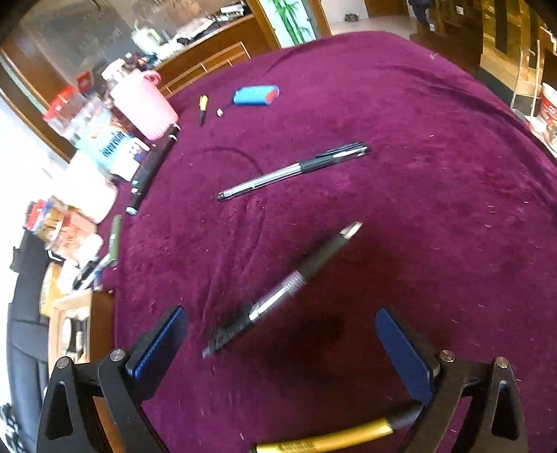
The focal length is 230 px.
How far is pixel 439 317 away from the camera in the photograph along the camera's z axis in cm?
10.4

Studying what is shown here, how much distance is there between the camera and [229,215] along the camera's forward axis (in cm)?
20.3

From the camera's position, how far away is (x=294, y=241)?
16.7 centimetres

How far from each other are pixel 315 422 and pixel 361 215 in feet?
0.47

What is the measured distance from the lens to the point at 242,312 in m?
0.15

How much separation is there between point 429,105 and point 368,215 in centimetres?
16.9

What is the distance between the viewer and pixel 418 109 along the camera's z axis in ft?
0.62

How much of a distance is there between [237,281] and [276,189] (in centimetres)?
8.5

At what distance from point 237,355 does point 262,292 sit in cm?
4.9

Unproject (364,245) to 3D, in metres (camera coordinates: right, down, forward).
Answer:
(0.058, 0.012, 0.146)

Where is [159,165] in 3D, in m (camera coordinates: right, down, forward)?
(-0.184, -0.096, 0.309)

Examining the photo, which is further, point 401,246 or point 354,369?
point 401,246

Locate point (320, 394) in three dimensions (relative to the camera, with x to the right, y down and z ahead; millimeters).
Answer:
(25, 100, 108)

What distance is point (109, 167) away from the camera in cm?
33.7

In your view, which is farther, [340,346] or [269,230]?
[269,230]

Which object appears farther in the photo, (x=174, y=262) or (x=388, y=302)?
(x=174, y=262)

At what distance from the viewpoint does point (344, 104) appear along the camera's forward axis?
228 millimetres

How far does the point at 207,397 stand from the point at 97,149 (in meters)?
0.43

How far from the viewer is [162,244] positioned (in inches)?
8.67

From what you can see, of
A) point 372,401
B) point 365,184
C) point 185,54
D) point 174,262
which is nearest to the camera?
point 372,401

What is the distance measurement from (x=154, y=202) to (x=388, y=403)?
12.57 inches

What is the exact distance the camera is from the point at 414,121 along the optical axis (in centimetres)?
18.2

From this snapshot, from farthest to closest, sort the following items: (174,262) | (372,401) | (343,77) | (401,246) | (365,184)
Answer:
(343,77) > (174,262) > (365,184) > (401,246) > (372,401)
